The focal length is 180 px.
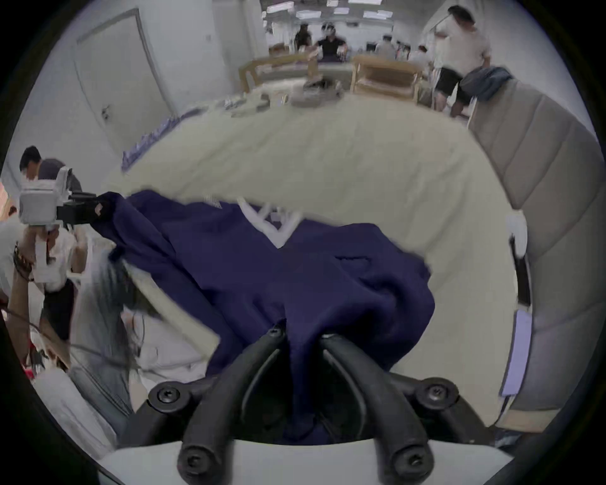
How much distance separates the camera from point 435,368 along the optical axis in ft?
0.448

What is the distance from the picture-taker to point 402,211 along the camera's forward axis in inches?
9.51

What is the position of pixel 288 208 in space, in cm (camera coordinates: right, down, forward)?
(-2.1, -5.1, 26.2)

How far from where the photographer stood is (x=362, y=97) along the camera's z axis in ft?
1.693

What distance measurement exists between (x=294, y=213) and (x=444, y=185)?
0.293 metres

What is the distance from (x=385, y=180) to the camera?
276mm

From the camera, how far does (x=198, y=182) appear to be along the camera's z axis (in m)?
0.325

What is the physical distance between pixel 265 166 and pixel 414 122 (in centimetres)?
47.5

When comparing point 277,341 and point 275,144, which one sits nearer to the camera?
point 277,341

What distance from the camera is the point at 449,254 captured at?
200 mm

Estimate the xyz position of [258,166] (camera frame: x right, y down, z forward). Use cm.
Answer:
(-8.7, -14.9, 32.2)

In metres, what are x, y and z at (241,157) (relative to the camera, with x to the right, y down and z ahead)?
(-0.134, -0.187, 0.348)

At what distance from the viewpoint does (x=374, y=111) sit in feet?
1.423

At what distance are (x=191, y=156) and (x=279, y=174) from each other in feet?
0.984

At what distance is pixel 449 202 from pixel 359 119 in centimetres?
32.5

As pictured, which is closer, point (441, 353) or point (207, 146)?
point (441, 353)

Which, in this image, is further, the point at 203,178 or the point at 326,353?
the point at 203,178

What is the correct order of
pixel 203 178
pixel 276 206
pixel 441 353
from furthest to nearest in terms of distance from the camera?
pixel 203 178 > pixel 276 206 > pixel 441 353

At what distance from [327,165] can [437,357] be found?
335mm

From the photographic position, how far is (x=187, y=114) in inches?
27.22

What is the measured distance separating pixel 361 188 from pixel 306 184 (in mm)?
88

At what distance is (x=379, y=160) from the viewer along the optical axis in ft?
0.992

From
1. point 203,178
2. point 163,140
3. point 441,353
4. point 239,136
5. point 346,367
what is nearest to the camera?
point 346,367
